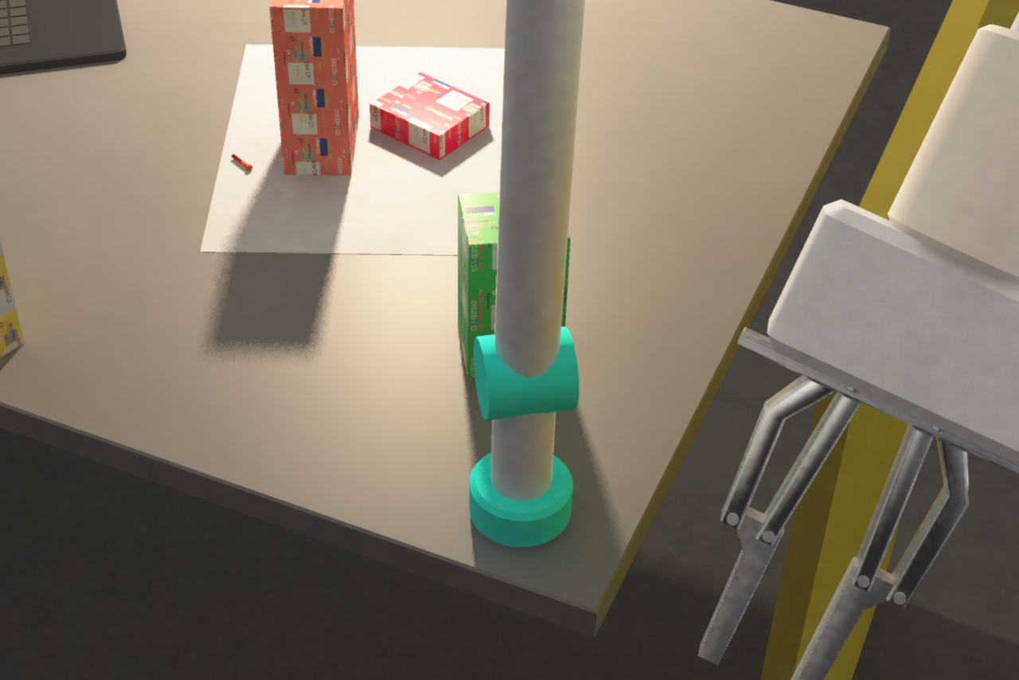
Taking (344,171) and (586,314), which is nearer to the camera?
(586,314)

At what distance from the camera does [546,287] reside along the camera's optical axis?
100.1 centimetres

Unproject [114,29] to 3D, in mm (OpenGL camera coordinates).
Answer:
(-405, 318, -1646)

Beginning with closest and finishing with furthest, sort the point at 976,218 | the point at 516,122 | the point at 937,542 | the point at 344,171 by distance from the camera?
the point at 976,218, the point at 937,542, the point at 516,122, the point at 344,171

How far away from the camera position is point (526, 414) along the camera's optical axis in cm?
107.5

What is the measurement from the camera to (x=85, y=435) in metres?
1.22

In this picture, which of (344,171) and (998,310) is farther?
(344,171)

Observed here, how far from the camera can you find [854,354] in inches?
23.01

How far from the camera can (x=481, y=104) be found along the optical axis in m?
1.52

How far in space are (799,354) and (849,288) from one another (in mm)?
30

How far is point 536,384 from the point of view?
1054 mm

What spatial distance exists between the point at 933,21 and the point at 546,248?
2689mm

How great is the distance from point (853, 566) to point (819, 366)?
8.5 centimetres

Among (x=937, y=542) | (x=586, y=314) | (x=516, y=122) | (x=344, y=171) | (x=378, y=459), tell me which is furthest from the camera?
(x=344, y=171)

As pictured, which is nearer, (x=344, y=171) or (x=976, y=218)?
(x=976, y=218)

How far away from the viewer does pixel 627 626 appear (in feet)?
7.19

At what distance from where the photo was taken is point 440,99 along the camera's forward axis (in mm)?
1531

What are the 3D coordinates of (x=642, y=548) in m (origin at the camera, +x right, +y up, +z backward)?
(0.189, -0.298, -2.298)

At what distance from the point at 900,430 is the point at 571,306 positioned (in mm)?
344

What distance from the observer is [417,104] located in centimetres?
152.3

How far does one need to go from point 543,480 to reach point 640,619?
112.2cm

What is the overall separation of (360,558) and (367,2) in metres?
0.87

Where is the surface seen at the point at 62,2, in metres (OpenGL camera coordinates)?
(-0.468, 0.353, -1.684)
